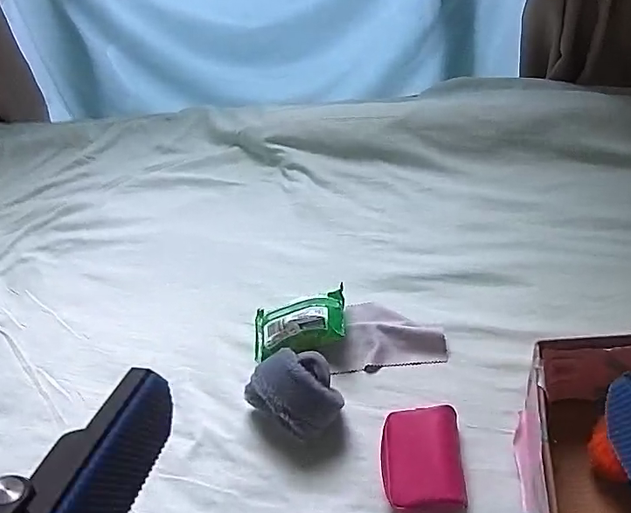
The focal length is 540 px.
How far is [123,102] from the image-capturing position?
1191mm

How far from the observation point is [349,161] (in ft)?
2.45

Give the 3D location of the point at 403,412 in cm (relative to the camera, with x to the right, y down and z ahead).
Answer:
(7.5, 13.9, 45.5)

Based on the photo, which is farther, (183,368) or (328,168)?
(328,168)

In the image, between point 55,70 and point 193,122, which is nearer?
point 193,122

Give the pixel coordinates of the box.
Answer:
(557,502)

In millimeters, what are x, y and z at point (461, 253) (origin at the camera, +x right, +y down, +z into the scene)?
(168, -2, 604)

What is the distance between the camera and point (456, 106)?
737 mm

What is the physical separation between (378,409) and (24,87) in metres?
1.11

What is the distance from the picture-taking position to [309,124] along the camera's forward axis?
0.79m

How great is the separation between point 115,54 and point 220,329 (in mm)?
818

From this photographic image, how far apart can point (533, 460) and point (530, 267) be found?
0.847ft

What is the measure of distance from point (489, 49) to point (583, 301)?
668mm

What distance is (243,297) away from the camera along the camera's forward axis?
2.051ft

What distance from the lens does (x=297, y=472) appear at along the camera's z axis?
1.538 ft

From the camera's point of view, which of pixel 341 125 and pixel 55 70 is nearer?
pixel 341 125

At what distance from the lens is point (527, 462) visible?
0.40 meters

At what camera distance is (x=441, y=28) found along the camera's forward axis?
976mm

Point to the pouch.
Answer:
[421,458]
